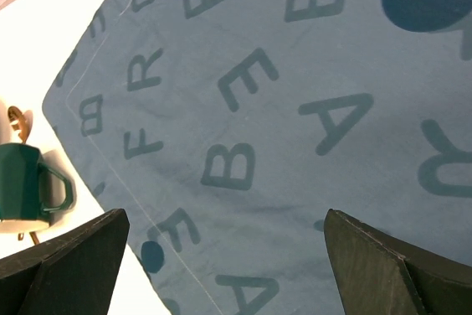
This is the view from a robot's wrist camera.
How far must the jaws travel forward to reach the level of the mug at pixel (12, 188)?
Looks like 16.6 centimeters.
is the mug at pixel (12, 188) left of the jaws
yes
